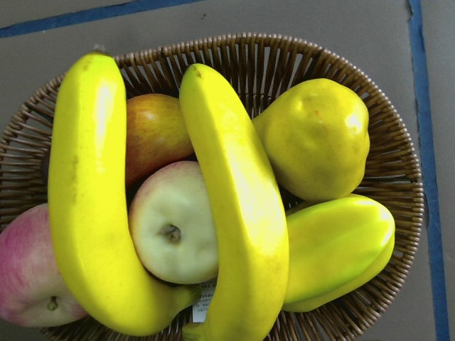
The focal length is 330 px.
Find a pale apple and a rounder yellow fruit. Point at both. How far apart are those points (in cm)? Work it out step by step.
Pale apple: pixel (171, 218), depth ≈ 19.5 cm
Rounder yellow fruit: pixel (311, 131), depth ≈ 17.9 cm
Gap across the image ≈ 9.3 cm
Depth gap = 19.5 - 17.9 = 1.6 cm
Total distance = √(gap across the image² + depth gap²) = √(9.3² + 1.6²) = 9.4 cm
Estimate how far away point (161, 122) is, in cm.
21.4
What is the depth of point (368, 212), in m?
0.197
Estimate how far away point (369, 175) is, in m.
0.235
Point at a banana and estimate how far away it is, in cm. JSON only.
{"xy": [104, 275], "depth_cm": 17.9}
